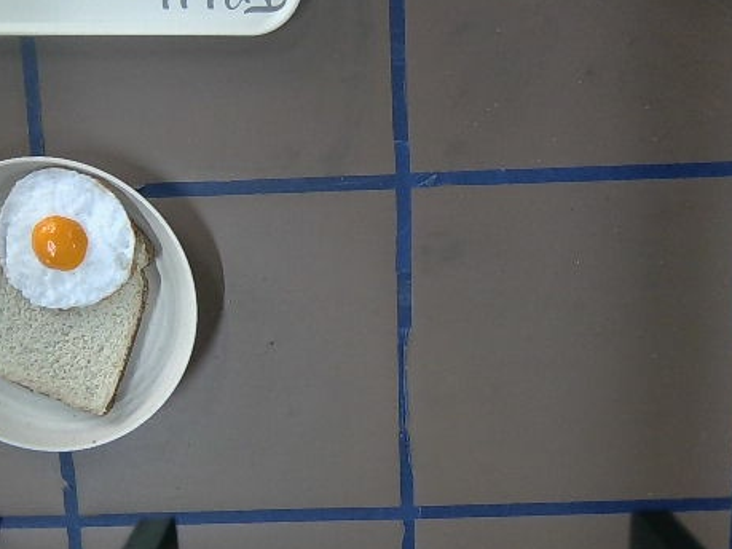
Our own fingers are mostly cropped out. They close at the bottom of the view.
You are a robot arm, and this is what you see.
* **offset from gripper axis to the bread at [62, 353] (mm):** left: 205, down: 43
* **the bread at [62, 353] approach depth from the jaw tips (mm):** 342
